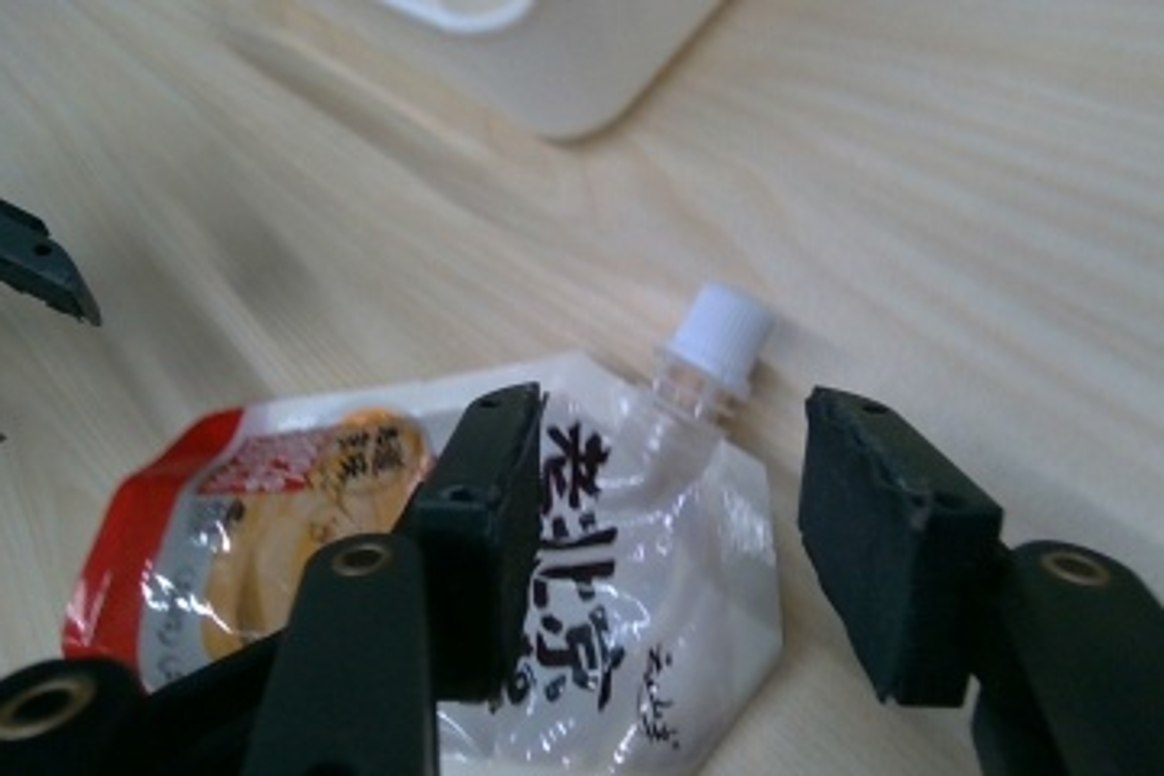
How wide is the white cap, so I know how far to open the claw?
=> 1.6 cm.
